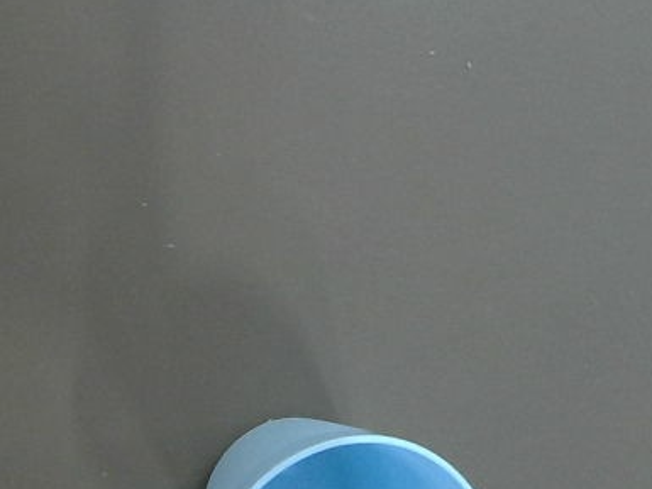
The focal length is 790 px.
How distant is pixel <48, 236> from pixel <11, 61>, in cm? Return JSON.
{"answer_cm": 5.7}
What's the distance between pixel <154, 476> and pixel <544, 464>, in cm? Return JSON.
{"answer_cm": 14.4}
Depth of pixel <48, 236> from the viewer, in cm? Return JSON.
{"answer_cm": 25.7}
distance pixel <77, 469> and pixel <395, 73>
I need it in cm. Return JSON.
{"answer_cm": 17.4}
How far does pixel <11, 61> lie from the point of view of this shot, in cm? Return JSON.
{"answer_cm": 25.6}
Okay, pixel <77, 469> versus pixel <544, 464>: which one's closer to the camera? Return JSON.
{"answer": "pixel <77, 469>"}
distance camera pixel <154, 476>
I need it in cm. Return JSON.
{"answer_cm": 26.3}
